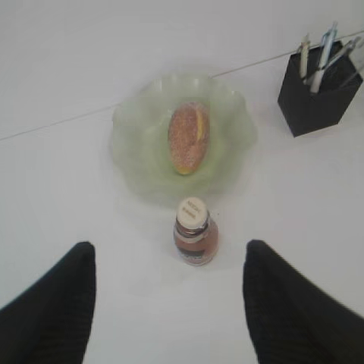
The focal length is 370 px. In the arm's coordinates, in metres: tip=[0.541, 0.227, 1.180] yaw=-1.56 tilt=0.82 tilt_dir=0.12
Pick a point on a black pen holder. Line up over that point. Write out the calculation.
Black pen holder: pixel (317, 99)
Where the gripper would land: (197, 329)
Error right in the picture ≈ 0.166 m
Error up in the picture ≈ 0.274 m
Picture right, in the arm's axes = (cos(yaw), sin(yaw)) = (cos(-1.56), sin(-1.56)) = (0.011, -1.000)
Picture up, in the arm's axes = (-sin(yaw), cos(yaw)) = (1.000, 0.011)
Move = error right × picture right + error up × picture up = 0.166 × (0.011, -1.000) + 0.274 × (1.000, 0.011) = (0.276, -0.163) m
Target = tip + move = (0.541, 0.227) + (0.276, -0.163) = (0.817, 0.064) m
Length of the move = √(0.276² + (-0.163)²) = 0.321 m
Already lined up (within 0.02 m)? 0.321 ≥ 0.02, so no
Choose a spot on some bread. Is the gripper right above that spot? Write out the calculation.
Bread: pixel (188, 138)
Where the gripper would land: (197, 329)
Error right in the picture ≈ -0.004 m
Error up in the picture ≈ 0.250 m
Picture right, in the arm's axes = (cos(yaw), sin(yaw)) = (cos(-1.56), sin(-1.56)) = (0.011, -1.000)
Picture up, in the arm's axes = (-sin(yaw), cos(yaw)) = (1.000, 0.011)
Move = error right × picture right + error up × picture up = -0.004 × (0.011, -1.000) + 0.250 × (1.000, 0.011) = (0.250, 0.007) m
Target = tip + move = (0.541, 0.227) + (0.250, 0.007) = (0.791, 0.234) m
Length of the move = √(0.250² + 0.007²) = 0.250 m
Lined up (within 0.02 m)? 0.250 ≥ 0.02, so no
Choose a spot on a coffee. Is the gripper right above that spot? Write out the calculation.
Coffee: pixel (195, 234)
Where the gripper would land: (197, 329)
Error right in the picture ≈ 0.004 m
Error up in the picture ≈ 0.090 m
Picture right, in the arm's axes = (cos(yaw), sin(yaw)) = (cos(-1.56), sin(-1.56)) = (0.011, -1.000)
Picture up, in the arm's axes = (-sin(yaw), cos(yaw)) = (1.000, 0.011)
Move = error right × picture right + error up × picture up = 0.004 × (0.011, -1.000) + 0.090 × (1.000, 0.011) = (0.090, -0.003) m
Target = tip + move = (0.541, 0.227) + (0.090, -0.003) = (0.631, 0.224) m
Length of the move = √(0.090² + (-0.003)²) = 0.090 m
Lined up (within 0.02 m)? 0.090 ≥ 0.02, so no
